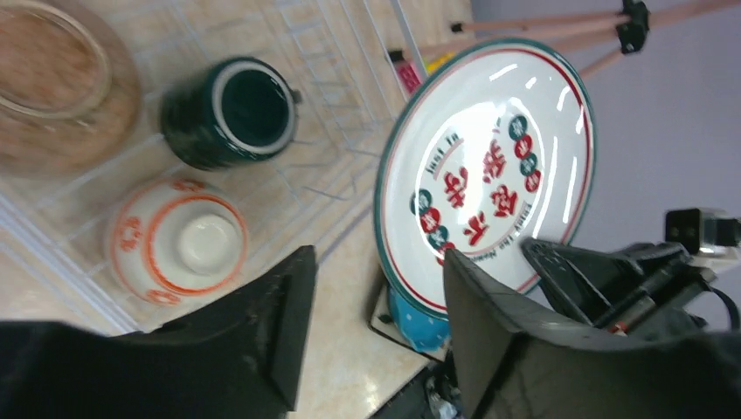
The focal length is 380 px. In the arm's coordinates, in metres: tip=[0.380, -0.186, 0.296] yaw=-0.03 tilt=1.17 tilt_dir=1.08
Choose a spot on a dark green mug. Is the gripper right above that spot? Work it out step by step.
Dark green mug: at (227, 113)
Where the gripper would land: (190, 251)
Offset right in the image ≈ 0.009 m
Offset up in the image ≈ 0.101 m
Image right, in the arm's axes = (cos(yaw), sin(yaw)) = (cos(-0.03), sin(-0.03)) = (1.000, -0.030)
Image up, in the arm's axes = (-sin(yaw), cos(yaw)) = (0.030, 1.000)
Move = offset right × image right + offset up × image up = 0.009 × (1.000, -0.030) + 0.101 × (0.030, 1.000) = (0.012, 0.101) m
Goal = tip + move = (0.380, -0.186) + (0.012, 0.101) = (0.392, -0.085) m
Length of the move = √(0.012² + 0.101²) = 0.102 m
Lined up (within 0.02 m)? 0.102 ≥ 0.02, so no
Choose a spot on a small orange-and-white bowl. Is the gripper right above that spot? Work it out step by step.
Small orange-and-white bowl: at (176, 239)
Where the gripper would land: (190, 251)
Offset right in the image ≈ -0.009 m
Offset up in the image ≈ 0.009 m
Image right, in the arm's axes = (cos(yaw), sin(yaw)) = (cos(-0.03), sin(-0.03)) = (1.000, -0.030)
Image up, in the arm's axes = (-sin(yaw), cos(yaw)) = (0.030, 1.000)
Move = offset right × image right + offset up × image up = -0.009 × (1.000, -0.030) + 0.009 × (0.030, 1.000) = (-0.009, 0.009) m
Goal = tip + move = (0.380, -0.186) + (-0.009, 0.009) = (0.371, -0.177) m
Length of the move = √((-0.009)² + 0.009²) = 0.013 m
Lined up (within 0.02 m)? 0.013 < 0.02, so yes
